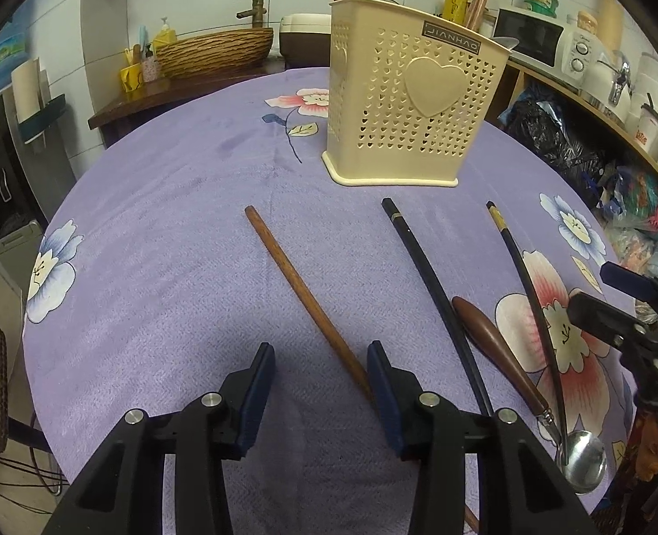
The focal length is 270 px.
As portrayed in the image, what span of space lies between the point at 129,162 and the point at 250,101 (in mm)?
213

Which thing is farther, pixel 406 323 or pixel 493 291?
pixel 493 291

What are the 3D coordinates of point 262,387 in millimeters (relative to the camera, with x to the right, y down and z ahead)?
(-24, 42, 88)

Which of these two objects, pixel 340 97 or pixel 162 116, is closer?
pixel 340 97

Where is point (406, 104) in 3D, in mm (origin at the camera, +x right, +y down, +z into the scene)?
(58, -121, 169)

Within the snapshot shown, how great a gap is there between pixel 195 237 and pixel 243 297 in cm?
6.2

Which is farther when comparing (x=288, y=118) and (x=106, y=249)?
(x=288, y=118)

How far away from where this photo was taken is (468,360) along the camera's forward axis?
127 mm

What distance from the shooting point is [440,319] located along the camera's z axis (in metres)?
0.15

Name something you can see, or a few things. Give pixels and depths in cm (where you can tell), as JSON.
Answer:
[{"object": "cream perforated utensil holder", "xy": [413, 98], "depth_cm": 16.4}, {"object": "microwave", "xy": [536, 36]}, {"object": "purple flowered tablecloth", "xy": [166, 230], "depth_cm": 16.9}, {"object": "brown wooden chopstick", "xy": [307, 301], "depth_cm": 14.4}, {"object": "wooden-handled metal spoon", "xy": [501, 350], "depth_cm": 12.5}, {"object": "wicker basket", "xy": [215, 54]}]

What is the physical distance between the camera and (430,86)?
0.16m

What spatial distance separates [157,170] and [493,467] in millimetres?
315

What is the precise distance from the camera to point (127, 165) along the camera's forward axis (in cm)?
22.8

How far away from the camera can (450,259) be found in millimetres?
178

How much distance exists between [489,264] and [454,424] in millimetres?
156

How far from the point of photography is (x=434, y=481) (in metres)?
0.04

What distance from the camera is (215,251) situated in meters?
0.16

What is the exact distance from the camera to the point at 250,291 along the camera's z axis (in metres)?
0.15
